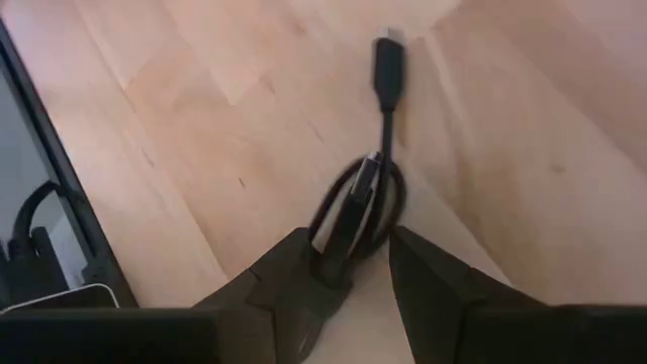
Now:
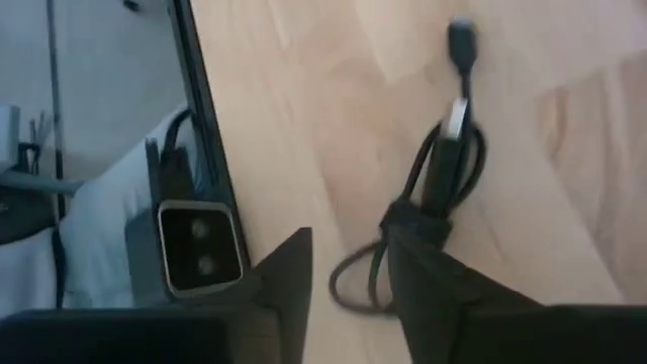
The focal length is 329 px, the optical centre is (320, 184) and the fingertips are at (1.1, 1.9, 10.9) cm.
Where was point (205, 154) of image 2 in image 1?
[79, 223]
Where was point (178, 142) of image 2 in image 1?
[35, 223]
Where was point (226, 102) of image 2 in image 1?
[84, 161]
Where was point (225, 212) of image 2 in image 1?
[103, 287]
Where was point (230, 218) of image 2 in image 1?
[113, 291]
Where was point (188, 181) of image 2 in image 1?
[53, 265]
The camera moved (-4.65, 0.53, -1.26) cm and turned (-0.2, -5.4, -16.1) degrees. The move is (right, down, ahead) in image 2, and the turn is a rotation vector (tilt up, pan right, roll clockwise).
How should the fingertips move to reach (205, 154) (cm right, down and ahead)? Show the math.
Same point in image 1: (79, 223)
Lens distortion: small
Without the rotation = (79, 223) rotated by (0.2, 5.4, 16.1) degrees = (122, 159)
Disparity in x = 122 - 205 = -83 px
Pixels from centre = 122 - 320 = -198 px
Depth = (focal length * move right - pixels from centre * move ahead) / disparity = (329 * (-4.65) - (-198) * (-1.26)) / (-83) = (-1529.85 - 249.48) / (-83) = -1779.33 / (-83) = 21.4 cm
Right of the camera = (x - centre x) * depth / focal length = (205 - 320) * 21.4 / 329 = -7.5 cm
Down from the camera = (y - centre y) * depth / focal length = (154 - 184) * 21.4 / 329 = -2.0 cm
From the fingertips = (right, down, depth) - fingertips = (-7.5, -2.0, 21.4) - (1.1, 1.9, 10.9) = (-8.6, -3.9, 10.5) cm
Between the fingers? no
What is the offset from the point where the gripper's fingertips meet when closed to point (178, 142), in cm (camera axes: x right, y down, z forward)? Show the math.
Same point in image 1: (35, 223)
Lens distortion: small
Without the rotation = (35, 223) rotated by (0.2, 5.4, 16.1) degrees = (86, 148)
Disparity in x = 86 - 178 = -92 px
Pixels from centre = 86 - 320 = -234 px
Depth = (focal length * move right - pixels from centre * move ahead) / disparity = (329 * (-4.65) - (-234) * (-1.26)) / (-92) = (-1529.85 - 294.84) / (-92) = -1824.69 / (-92) = 19.8 cm
Right of the camera = (x - centre x) * depth / focal length = (178 - 320) * 19.8 / 329 = -8.5 cm
Down from the camera = (y - centre y) * depth / focal length = (142 - 184) * 19.8 / 329 = -2.5 cm
From the fingertips = (right, down, depth) - fingertips = (-8.5, -2.5, 19.8) - (1.1, 1.9, 10.9) = (-9.6, -4.4, 8.9) cm
Between the fingers? no
